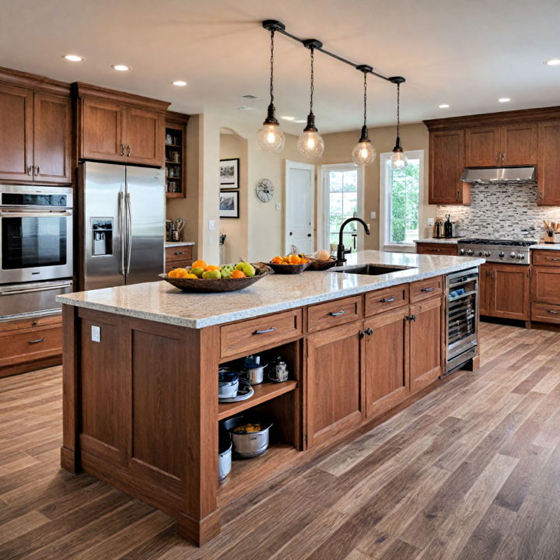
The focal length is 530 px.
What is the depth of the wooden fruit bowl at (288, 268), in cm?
343.9
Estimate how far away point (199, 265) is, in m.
2.775
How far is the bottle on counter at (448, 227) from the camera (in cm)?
706.1
